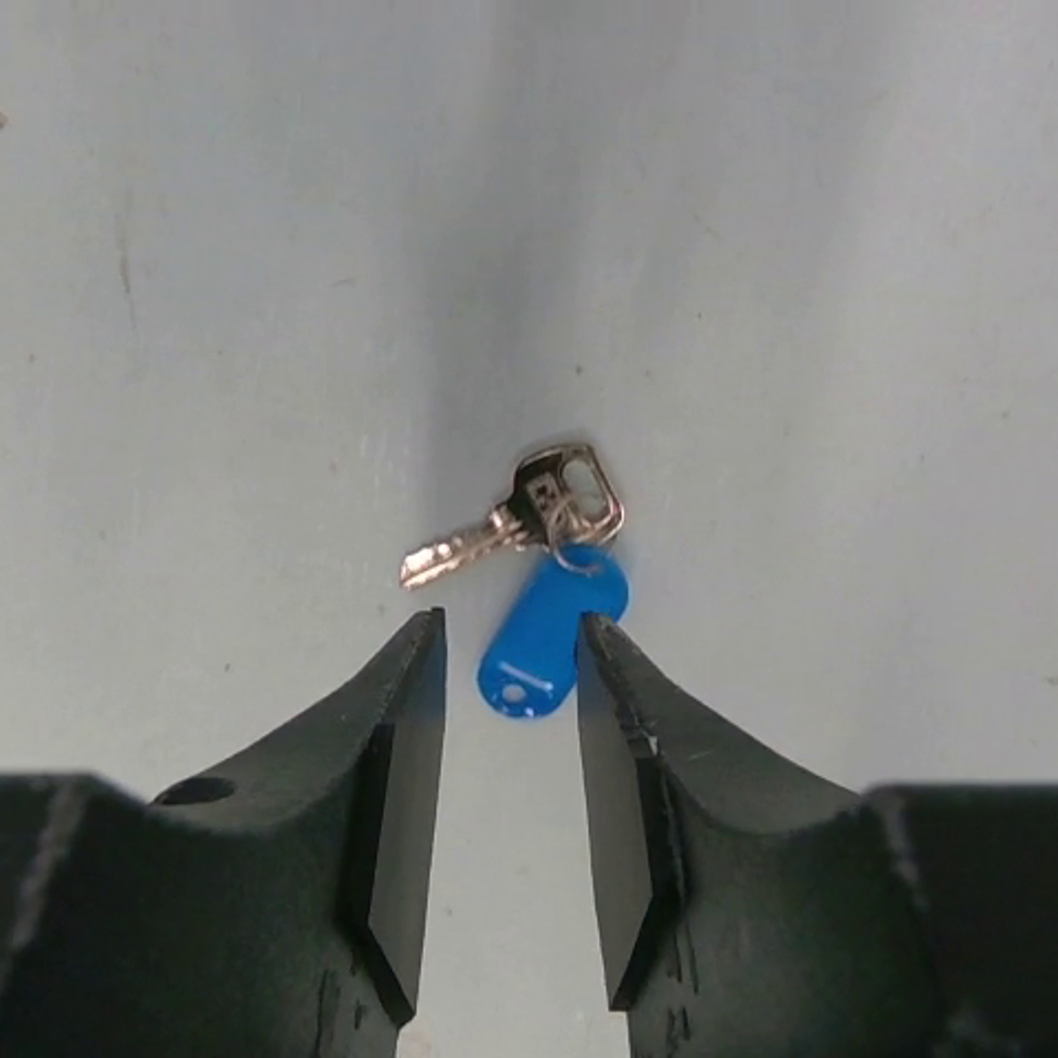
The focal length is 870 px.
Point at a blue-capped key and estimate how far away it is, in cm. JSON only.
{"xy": [530, 662], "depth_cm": 19.9}
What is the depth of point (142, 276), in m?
0.178
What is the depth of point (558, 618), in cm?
19.6
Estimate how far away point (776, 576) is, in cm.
19.9
